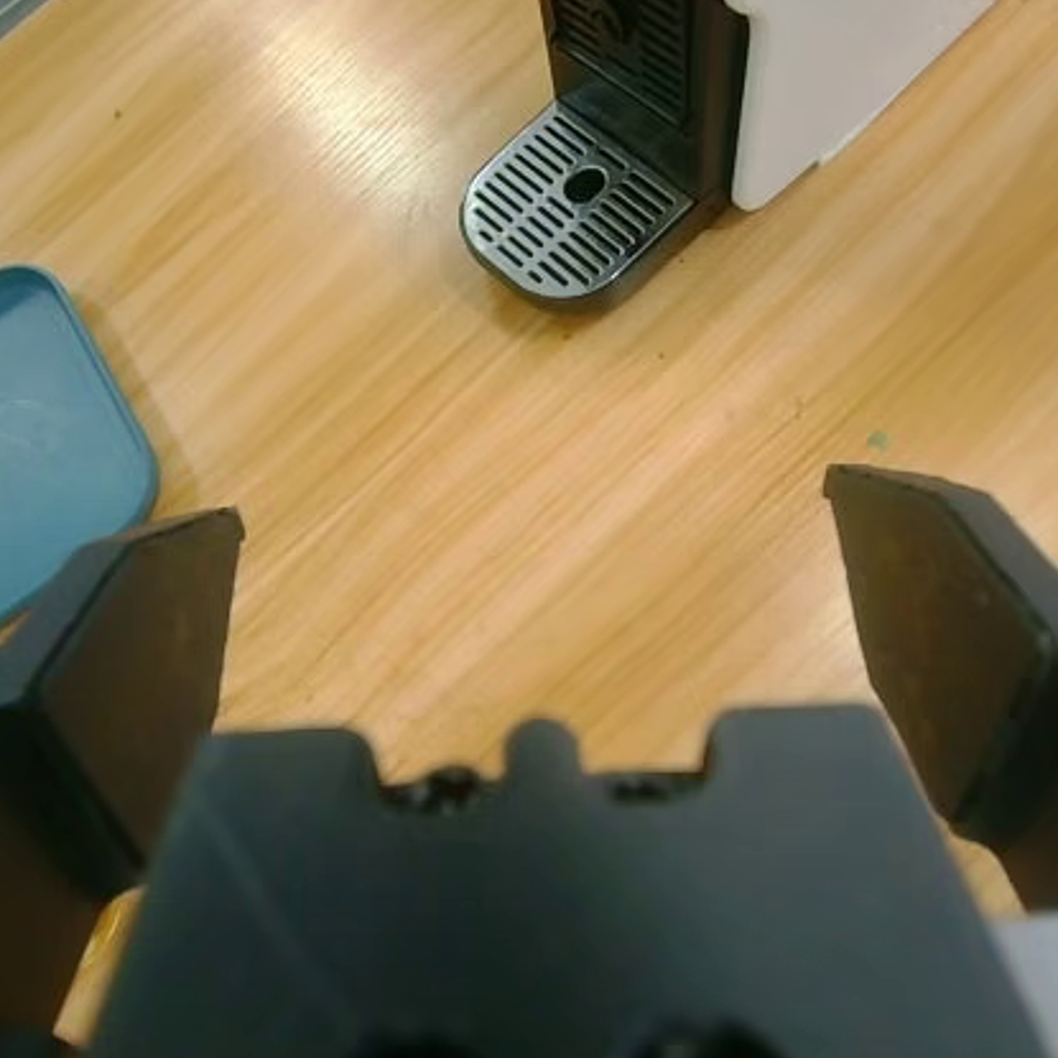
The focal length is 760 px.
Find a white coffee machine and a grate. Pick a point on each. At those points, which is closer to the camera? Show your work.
White coffee machine: at (727, 36), depth ≈ 24.1 cm
Grate: at (562, 210), depth ≈ 31.8 cm
Depths: 24.1 < 31.8
Closer to the camera: white coffee machine
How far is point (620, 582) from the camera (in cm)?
29.9
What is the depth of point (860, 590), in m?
0.114
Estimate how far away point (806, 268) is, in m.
0.321
